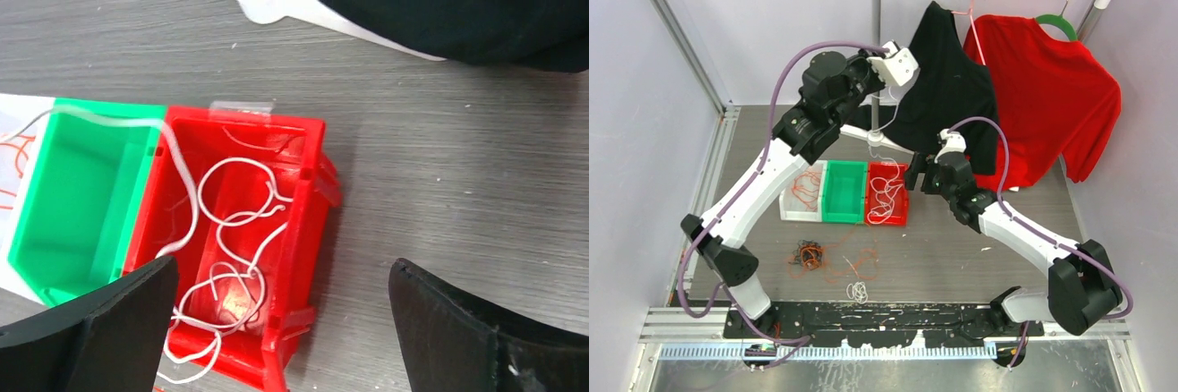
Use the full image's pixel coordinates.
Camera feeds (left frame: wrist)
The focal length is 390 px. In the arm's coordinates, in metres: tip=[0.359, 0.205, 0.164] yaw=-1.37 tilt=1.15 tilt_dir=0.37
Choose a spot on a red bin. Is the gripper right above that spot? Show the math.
Red bin: pixel (310, 225)
Going straight down, the gripper lands at: (357, 289)
Offset right in the picture: about -0.018 m
Offset up in the picture: about 0.038 m
Picture right, in the arm's axes = (cos(yaw), sin(yaw)) = (cos(-1.37), sin(-1.37)) = (0.199, -0.980)
Picture up, in the arm's axes = (-sin(yaw), cos(yaw)) = (0.980, 0.199)
Move = offset right * picture right + offset up * picture up = -0.018 * (0.199, -0.980) + 0.038 * (0.980, 0.199) = (0.034, 0.025) m
Target = tip + move = (0.359, 0.205) + (0.034, 0.025) = (0.393, 0.230) m
Length of the move = sqrt(0.034^2 + 0.025^2) = 0.042 m
Lined up (within 0.02 m)? 0.042 >= 0.02, so no
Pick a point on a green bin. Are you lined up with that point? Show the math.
Green bin: pixel (84, 198)
Going straight down, the gripper lands at: (357, 289)
Offset right in the picture: about -0.239 m
Offset up in the picture: about 0.087 m
Picture right, in the arm's axes = (cos(yaw), sin(yaw)) = (cos(-1.37), sin(-1.37)) = (0.199, -0.980)
Picture up, in the arm's axes = (-sin(yaw), cos(yaw)) = (0.980, 0.199)
Move = offset right * picture right + offset up * picture up = -0.239 * (0.199, -0.980) + 0.087 * (0.980, 0.199) = (0.038, 0.252) m
Target = tip + move = (0.359, 0.205) + (0.038, 0.252) = (0.397, 0.457) m
Length of the move = sqrt(0.038^2 + 0.252^2) = 0.255 m
Lined up (within 0.02 m)? 0.255 >= 0.02, so no
